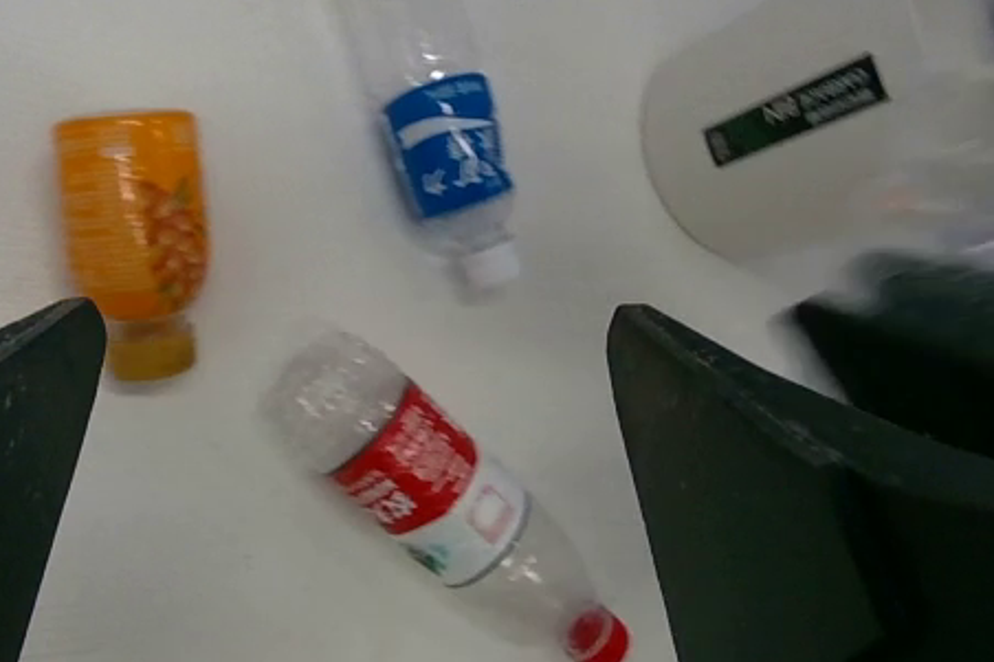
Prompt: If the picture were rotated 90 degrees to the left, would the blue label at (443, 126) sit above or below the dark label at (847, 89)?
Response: below

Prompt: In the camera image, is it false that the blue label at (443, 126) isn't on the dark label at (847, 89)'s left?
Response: yes

